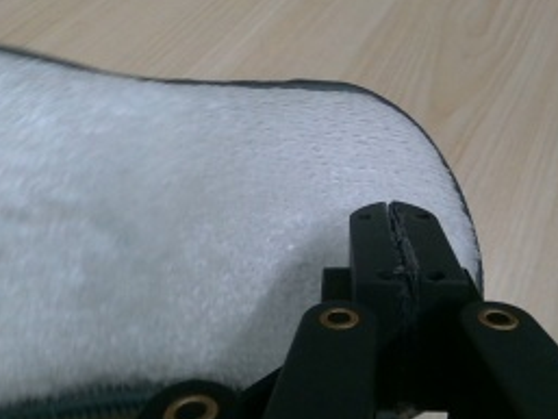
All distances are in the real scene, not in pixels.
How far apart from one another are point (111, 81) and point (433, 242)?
0.359 feet

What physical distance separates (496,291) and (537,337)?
0.079 m

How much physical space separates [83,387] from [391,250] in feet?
0.206

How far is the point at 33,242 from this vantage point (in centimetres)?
10.2

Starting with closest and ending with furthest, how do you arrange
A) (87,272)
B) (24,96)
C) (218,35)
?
(87,272) < (24,96) < (218,35)

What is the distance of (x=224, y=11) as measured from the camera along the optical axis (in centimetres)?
17.2

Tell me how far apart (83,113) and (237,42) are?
0.057m

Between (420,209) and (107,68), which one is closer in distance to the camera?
(420,209)

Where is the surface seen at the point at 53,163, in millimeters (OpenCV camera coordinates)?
(-50, -10, 114)

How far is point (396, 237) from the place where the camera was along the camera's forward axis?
9.1 cm

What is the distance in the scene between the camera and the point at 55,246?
10.2 cm

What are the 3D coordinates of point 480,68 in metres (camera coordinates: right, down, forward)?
(0.081, -0.057, 0.181)

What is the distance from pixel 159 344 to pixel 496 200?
0.115m

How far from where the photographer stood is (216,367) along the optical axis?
0.097 meters

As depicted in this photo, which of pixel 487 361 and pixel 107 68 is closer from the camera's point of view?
pixel 487 361

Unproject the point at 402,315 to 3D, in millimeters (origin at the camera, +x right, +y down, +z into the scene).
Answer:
(20, 17, 75)

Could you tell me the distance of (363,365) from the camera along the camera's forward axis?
0.195ft

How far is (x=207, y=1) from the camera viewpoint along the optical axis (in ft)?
0.568

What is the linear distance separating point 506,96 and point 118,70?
140 millimetres

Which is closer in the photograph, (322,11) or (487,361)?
(487,361)

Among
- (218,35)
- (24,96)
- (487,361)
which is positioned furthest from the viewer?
(218,35)

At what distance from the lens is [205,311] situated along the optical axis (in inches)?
3.97

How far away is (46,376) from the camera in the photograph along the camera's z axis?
97 millimetres
